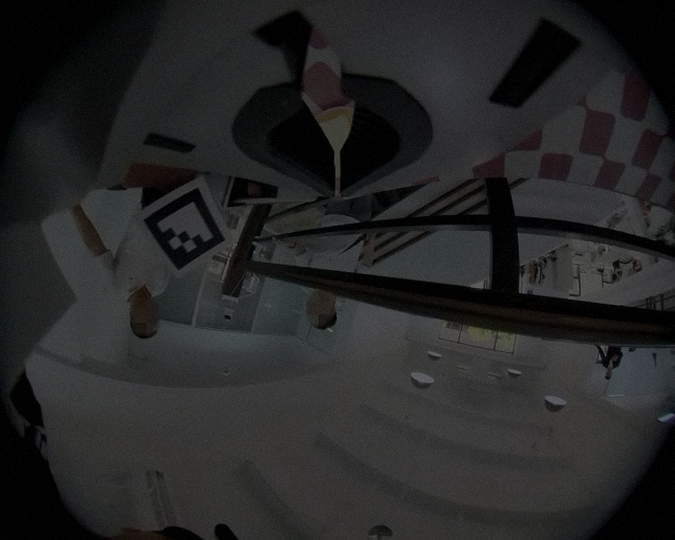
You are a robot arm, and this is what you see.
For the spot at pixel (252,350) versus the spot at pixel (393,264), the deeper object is the spot at pixel (252,350).
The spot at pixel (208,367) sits 2.36 metres from the camera.
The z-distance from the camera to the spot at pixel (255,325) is 3.35 metres.
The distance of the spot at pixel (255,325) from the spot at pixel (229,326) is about 0.60 metres.
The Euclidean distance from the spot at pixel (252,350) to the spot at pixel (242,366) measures 0.43 metres.
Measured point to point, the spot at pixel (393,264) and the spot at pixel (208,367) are 3.87 metres apart.
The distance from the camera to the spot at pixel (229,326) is 2.92 metres.
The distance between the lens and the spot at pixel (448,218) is 0.37 metres.
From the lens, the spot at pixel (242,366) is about 2.93 metres away.
